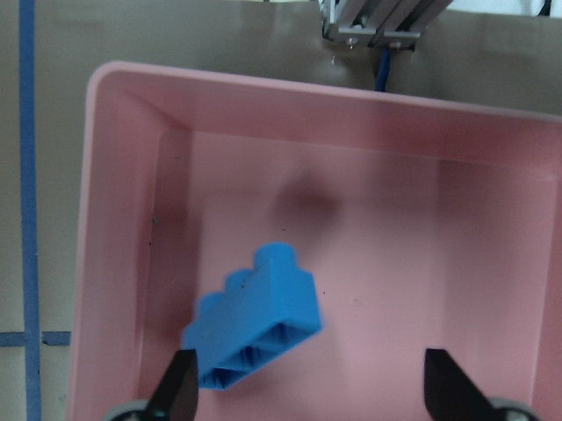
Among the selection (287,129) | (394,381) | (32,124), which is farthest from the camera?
(394,381)

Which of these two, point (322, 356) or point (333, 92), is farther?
point (322, 356)

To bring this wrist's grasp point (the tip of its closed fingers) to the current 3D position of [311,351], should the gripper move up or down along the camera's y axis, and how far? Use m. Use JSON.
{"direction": "down", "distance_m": 0.058}

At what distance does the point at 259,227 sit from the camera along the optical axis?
320mm

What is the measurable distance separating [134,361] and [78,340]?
0.331ft

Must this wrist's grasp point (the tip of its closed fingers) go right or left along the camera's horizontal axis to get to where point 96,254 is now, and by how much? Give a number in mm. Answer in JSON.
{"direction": "left", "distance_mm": 119}

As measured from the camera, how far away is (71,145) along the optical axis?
31.9cm

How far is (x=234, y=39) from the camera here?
321 mm

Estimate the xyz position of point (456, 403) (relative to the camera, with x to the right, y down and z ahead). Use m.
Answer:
(0.054, 0.060, 0.127)

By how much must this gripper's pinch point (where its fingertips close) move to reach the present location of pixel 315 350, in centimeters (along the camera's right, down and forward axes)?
(1.5, 5.8, 17.9)

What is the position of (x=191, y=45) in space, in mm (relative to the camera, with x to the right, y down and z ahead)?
(-71, -130, 317)

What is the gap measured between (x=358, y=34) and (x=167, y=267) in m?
0.223

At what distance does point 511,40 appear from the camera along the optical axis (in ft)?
1.105

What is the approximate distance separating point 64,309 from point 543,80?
437mm

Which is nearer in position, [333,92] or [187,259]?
[333,92]

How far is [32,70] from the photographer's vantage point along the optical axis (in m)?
0.312

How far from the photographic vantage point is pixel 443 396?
13.6 centimetres

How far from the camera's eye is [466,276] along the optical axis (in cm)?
34.6

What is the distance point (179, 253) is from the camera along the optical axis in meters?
0.317

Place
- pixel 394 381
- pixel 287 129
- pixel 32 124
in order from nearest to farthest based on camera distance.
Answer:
pixel 287 129, pixel 32 124, pixel 394 381

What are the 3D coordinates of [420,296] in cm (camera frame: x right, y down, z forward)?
(11.5, 7.1, 34.1)

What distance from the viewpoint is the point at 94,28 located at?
1.022 ft

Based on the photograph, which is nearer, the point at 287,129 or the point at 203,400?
the point at 287,129

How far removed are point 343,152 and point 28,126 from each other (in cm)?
24.7

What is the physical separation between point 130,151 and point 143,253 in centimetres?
8.0

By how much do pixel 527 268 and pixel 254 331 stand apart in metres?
0.258

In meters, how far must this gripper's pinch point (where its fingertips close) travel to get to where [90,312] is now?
0.141
